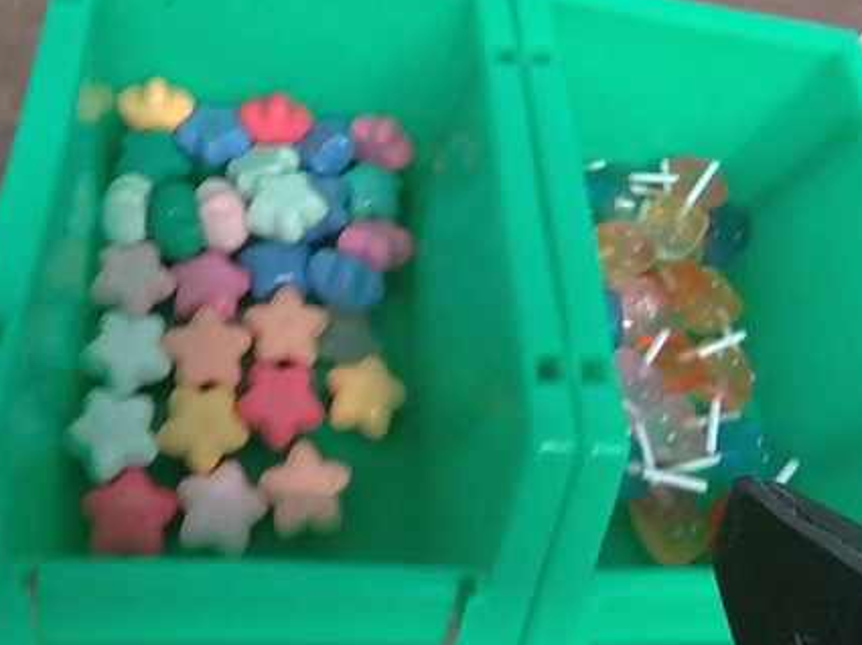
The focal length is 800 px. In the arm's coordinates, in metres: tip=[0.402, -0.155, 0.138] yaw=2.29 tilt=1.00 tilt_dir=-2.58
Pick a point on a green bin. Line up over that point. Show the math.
Green bin: pixel (15, 301)
Spot straight below the gripper: (257, 616)
Offset right in the picture ~ -0.054 m
Offset up in the picture ~ 0.050 m
Picture right, in the arm's axes = (cos(yaw), sin(yaw)) = (cos(2.29), sin(2.29)) = (-0.659, 0.752)
Picture up, in the arm's axes = (-sin(yaw), cos(yaw)) = (-0.752, -0.659)
Move = offset right * picture right + offset up * picture up = -0.054 * (-0.659, 0.752) + 0.050 * (-0.752, -0.659) = (-0.002, -0.074) m
Target = tip + move = (0.402, -0.155) + (-0.002, -0.074) = (0.400, -0.229) m
Length of the move = sqrt((-0.002)**2 + (-0.074)**2) = 0.074 m
Lined up before the move (within 0.02 m)? 0.074 >= 0.02, so no
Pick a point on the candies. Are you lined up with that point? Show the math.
Candies: pixel (234, 362)
Spot straight below the gripper: (257, 616)
Offset right in the picture ~ -0.007 m
Offset up in the picture ~ 0.068 m
Picture right, in the arm's axes = (cos(yaw), sin(yaw)) = (cos(2.29), sin(2.29)) = (-0.659, 0.752)
Picture up, in the arm's axes = (-sin(yaw), cos(yaw)) = (-0.752, -0.659)
Move = offset right * picture right + offset up * picture up = -0.007 * (-0.659, 0.752) + 0.068 * (-0.752, -0.659) = (-0.047, -0.050) m
Target = tip + move = (0.402, -0.155) + (-0.047, -0.050) = (0.355, -0.205) m
Length of the move = sqrt((-0.047)**2 + (-0.050)**2) = 0.069 m
Lined up (within 0.02 m)? 0.069 >= 0.02, so no
